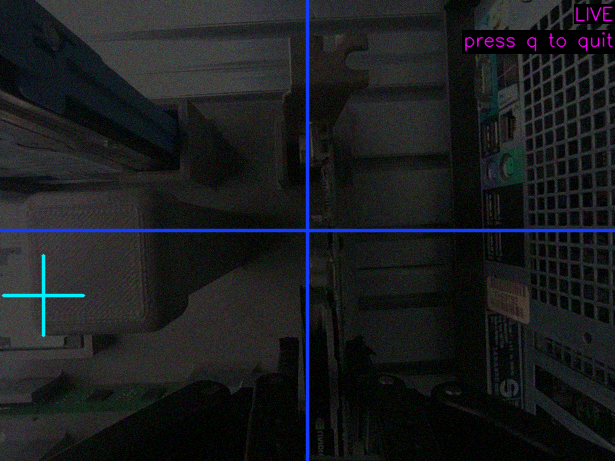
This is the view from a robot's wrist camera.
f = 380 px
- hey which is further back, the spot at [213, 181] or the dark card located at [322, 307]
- the spot at [213, 181]
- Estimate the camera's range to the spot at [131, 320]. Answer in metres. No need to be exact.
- 0.07 metres
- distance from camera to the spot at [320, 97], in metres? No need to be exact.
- 0.10 metres
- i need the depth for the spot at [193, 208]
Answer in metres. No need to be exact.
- 0.10 metres
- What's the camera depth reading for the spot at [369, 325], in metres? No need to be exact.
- 0.22 metres
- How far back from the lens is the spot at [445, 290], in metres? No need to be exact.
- 0.22 metres
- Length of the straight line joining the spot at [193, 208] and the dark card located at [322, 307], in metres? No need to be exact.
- 0.06 metres
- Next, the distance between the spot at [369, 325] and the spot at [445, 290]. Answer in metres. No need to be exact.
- 0.05 metres
